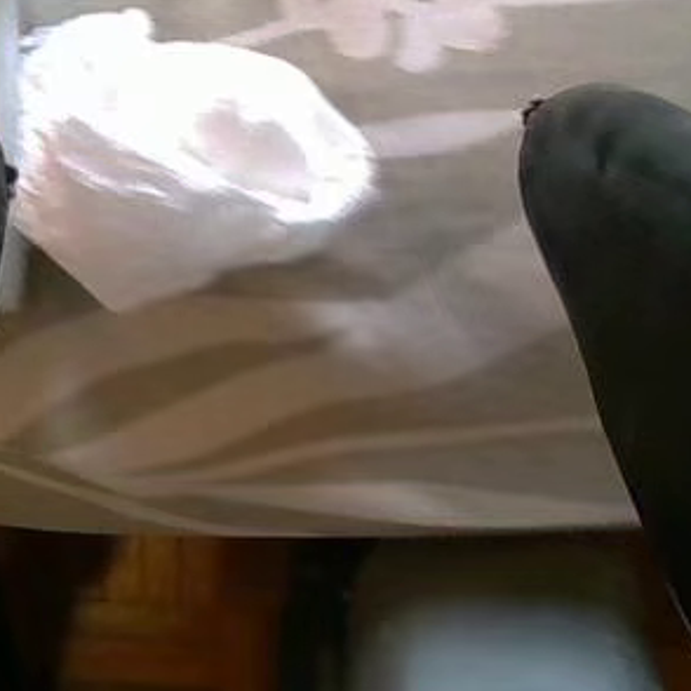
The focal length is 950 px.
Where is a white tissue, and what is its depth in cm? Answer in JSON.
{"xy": [177, 163], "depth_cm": 13.8}
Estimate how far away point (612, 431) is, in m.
0.085
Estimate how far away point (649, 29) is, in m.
0.135
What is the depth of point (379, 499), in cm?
17.4
